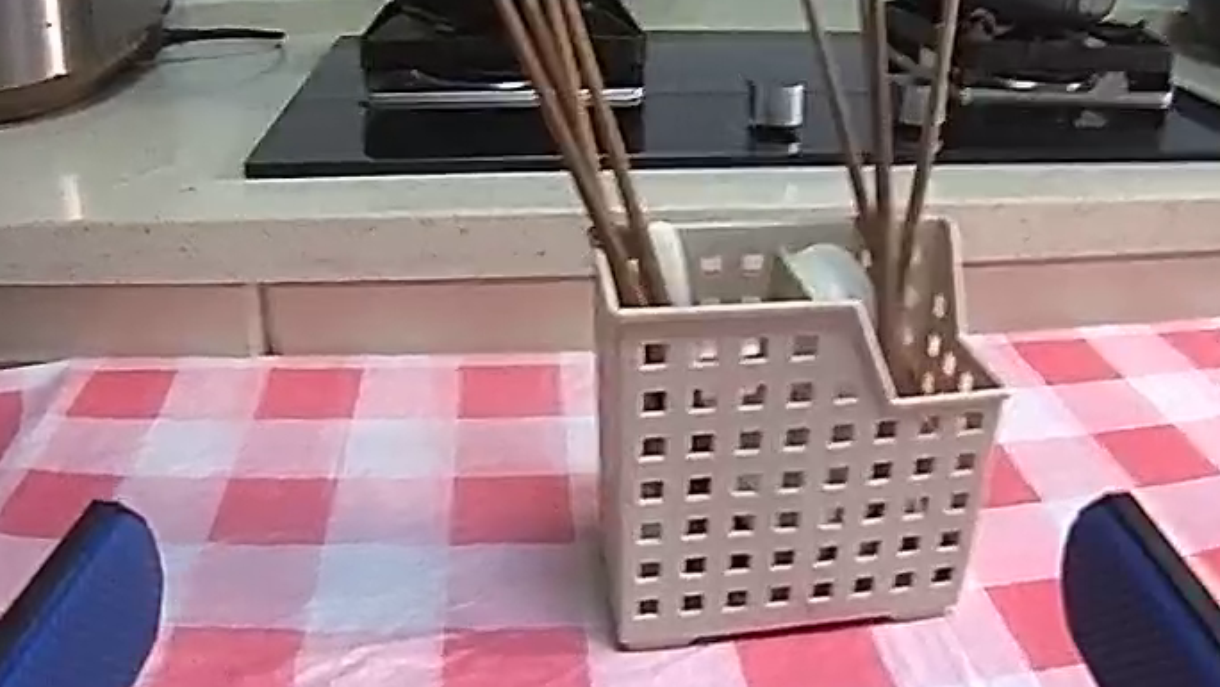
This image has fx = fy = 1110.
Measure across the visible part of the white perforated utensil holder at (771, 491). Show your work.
True size ≈ 16.0 cm
Edges: (790, 224), (809, 625)
Size in the image = √((809 - 790)² + (625 - 224)²) = 401 px
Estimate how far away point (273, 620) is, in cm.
41.1
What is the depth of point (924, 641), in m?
0.402
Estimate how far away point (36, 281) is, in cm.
58.7
